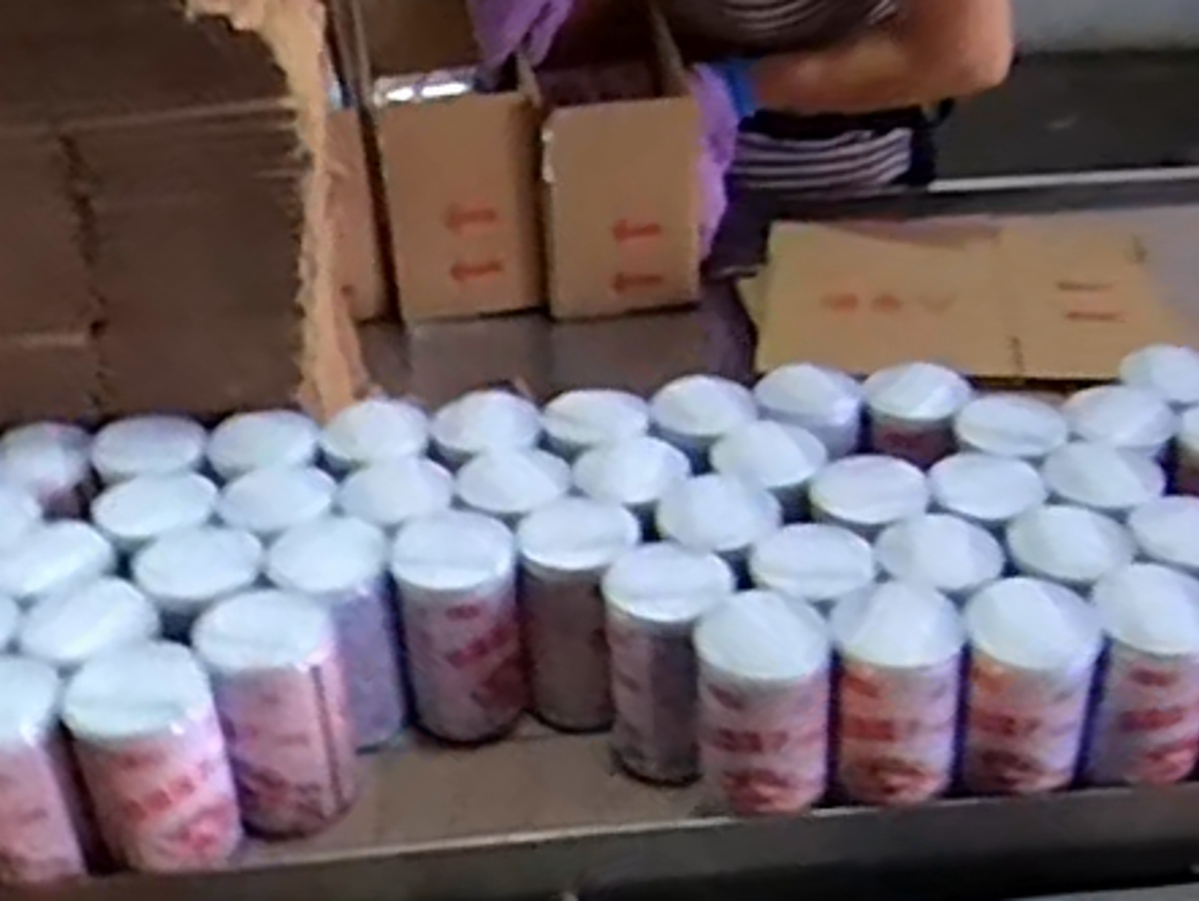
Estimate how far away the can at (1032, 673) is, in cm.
78.8
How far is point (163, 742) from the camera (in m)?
0.742
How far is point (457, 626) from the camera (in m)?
0.839
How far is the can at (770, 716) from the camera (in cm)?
76.1
